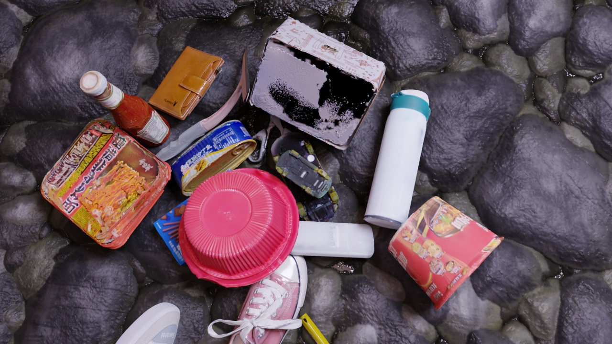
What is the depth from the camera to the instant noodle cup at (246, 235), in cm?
65.5
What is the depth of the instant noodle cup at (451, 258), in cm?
63.0
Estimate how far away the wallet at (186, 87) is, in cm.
78.0
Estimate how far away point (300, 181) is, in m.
0.697
